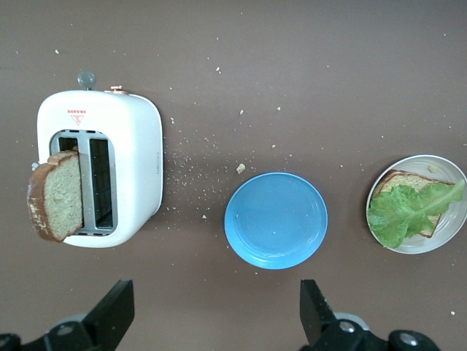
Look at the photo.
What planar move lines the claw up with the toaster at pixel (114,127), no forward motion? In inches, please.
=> left: 5.9 / up: 4.4
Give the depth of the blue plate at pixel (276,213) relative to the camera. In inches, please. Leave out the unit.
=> 22.0
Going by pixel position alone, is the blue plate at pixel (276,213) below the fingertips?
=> no
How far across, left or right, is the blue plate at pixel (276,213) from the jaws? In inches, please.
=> right: 3.5
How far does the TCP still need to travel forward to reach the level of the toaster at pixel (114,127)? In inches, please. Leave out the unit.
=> 8.4
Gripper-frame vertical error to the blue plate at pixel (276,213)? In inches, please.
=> down: 1.6
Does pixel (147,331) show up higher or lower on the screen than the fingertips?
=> lower
